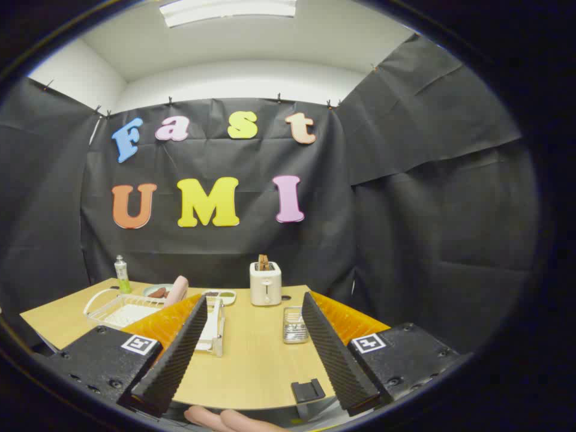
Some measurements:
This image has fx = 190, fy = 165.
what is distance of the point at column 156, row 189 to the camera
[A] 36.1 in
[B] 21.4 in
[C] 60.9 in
A
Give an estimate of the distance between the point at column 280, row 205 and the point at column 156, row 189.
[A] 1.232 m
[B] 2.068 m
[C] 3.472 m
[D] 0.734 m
D
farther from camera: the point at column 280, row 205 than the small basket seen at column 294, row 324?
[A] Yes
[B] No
A
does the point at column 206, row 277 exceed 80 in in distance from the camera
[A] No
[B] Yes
A
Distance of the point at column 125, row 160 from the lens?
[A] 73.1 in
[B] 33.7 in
B
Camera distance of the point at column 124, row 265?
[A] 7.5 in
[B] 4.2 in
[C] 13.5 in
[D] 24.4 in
D
